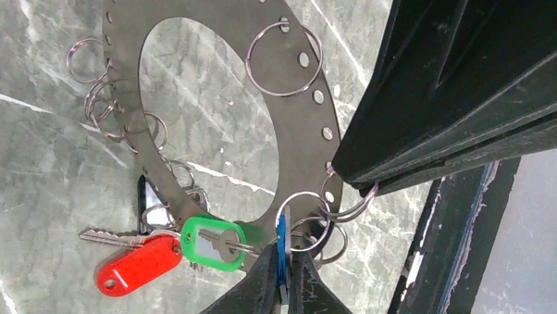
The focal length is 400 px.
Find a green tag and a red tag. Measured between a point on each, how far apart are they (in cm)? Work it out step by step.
Green tag: pixel (210, 232), depth ≈ 16.6 cm
Red tag: pixel (153, 259), depth ≈ 22.4 cm
Offset across the image ≈ 5.0 cm
Depth offset = 22.4 - 16.6 = 5.8 cm
Straight-line distance = √(offset across the image² + depth offset²) = √(5.0² + 5.8²) = 7.7 cm
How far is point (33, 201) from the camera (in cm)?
19.5
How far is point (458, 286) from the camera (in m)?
0.412
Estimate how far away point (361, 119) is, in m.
0.114
